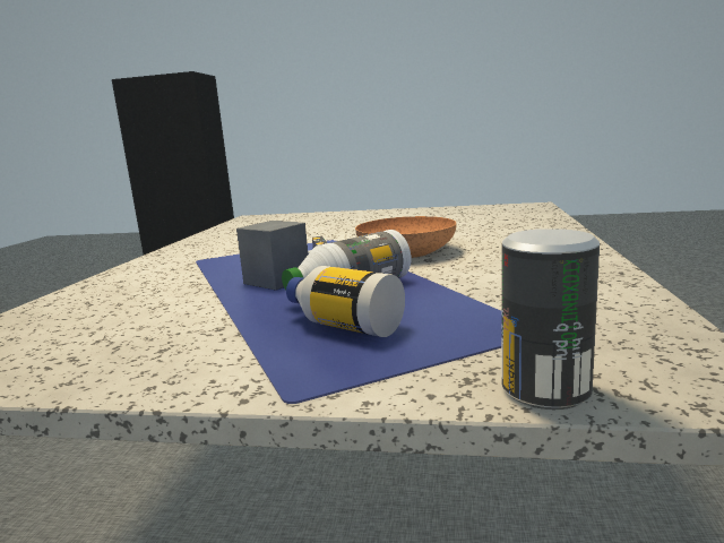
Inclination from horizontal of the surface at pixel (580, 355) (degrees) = 90
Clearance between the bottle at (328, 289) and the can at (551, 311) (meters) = 0.136
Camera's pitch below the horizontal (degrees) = 15
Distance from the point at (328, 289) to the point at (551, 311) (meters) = 0.239
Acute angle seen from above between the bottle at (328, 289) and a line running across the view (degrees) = 37
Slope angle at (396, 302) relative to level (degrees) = 90
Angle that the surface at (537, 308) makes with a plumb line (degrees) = 0
